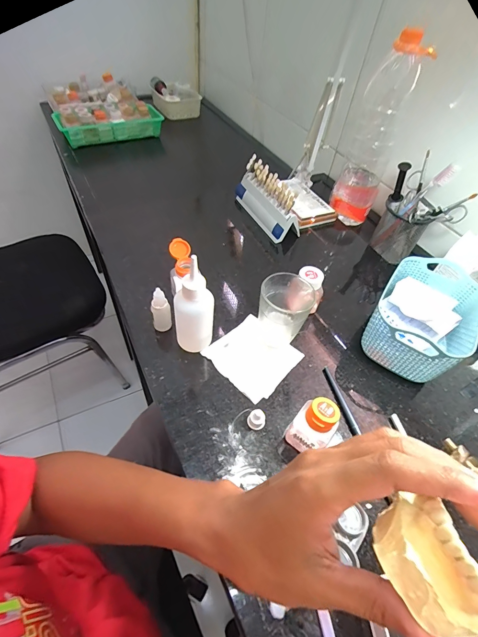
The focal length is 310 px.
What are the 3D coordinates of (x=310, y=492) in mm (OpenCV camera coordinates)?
(36, 89, 160)

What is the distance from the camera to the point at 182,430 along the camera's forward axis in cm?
35.7

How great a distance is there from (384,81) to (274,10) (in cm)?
56.0

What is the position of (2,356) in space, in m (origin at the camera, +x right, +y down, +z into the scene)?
(-0.602, 0.096, 0.799)

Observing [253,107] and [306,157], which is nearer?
[306,157]

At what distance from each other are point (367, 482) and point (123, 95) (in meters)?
1.36

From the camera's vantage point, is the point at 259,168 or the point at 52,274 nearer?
the point at 259,168

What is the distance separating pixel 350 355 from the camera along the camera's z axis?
1.457ft

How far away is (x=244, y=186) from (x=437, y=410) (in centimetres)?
52.6

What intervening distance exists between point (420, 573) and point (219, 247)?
52.1 cm

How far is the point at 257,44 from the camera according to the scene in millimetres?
902

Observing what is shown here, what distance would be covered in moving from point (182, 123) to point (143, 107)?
0.19m

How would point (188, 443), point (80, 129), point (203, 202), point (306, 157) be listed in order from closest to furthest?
point (188, 443) < point (306, 157) < point (80, 129) < point (203, 202)

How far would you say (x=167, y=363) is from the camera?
412 mm

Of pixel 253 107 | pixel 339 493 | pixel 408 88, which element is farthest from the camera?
pixel 253 107

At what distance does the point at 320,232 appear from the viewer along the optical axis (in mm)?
701

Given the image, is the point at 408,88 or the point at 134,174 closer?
the point at 408,88

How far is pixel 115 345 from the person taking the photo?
1.32 metres

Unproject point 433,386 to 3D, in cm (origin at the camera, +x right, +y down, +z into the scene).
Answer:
(26.5, 9.3, 42.8)

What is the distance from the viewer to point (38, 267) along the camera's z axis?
88.2 cm

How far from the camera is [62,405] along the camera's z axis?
112.3 centimetres

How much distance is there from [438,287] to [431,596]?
454 millimetres

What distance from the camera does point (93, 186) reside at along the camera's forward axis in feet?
2.90
